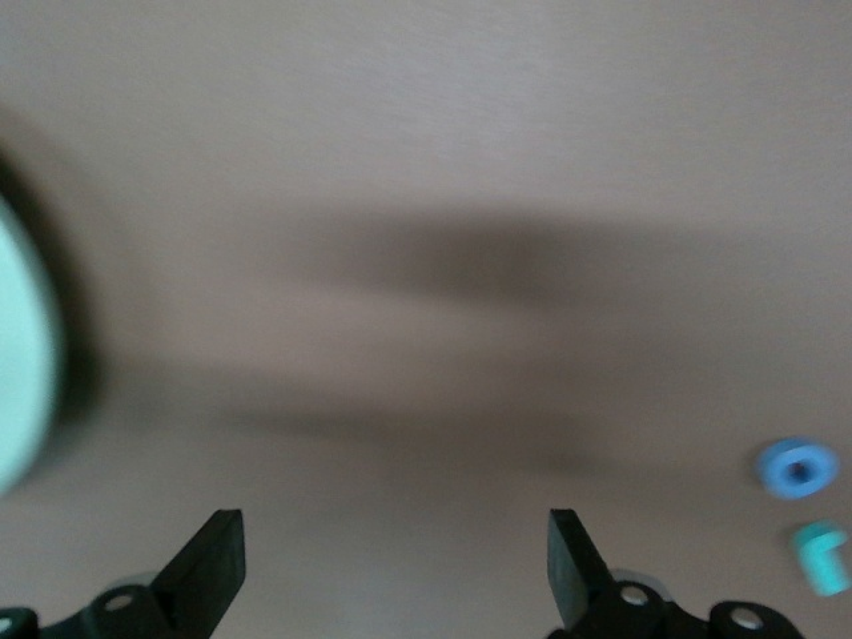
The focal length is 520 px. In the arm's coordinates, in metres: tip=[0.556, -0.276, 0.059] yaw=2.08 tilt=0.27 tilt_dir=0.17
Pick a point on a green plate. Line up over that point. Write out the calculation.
Green plate: at (31, 338)
Where the gripper would land: (419, 417)
Error right in the image ≈ -0.151 m
Error up in the image ≈ 0.044 m
Image right, in the arm's axes = (cos(yaw), sin(yaw)) = (cos(2.08), sin(2.08)) = (-0.487, 0.873)
Image up, in the arm's axes = (-sin(yaw), cos(yaw)) = (-0.873, -0.487)
Move = error right * image right + error up * image up = -0.151 * (-0.487, 0.873) + 0.044 * (-0.873, -0.487) = (0.035, -0.153) m
Target = tip + move = (0.556, -0.276) + (0.035, -0.153) = (0.591, -0.429) m
Length of the move = sqrt(0.035^2 + (-0.153)^2) = 0.157 m
Lined up already (within 0.02 m)? 0.157 >= 0.02, so no
